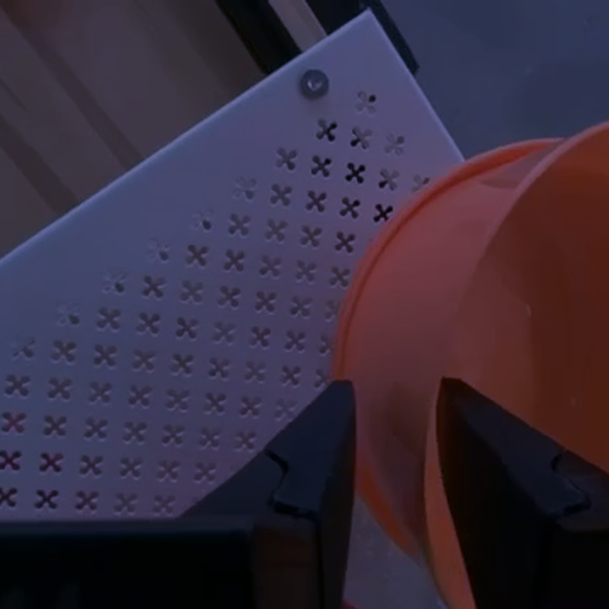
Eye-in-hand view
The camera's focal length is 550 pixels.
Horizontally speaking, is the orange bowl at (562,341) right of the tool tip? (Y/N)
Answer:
Y
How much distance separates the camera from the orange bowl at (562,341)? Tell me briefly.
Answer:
Somewhere near 17.7 cm.
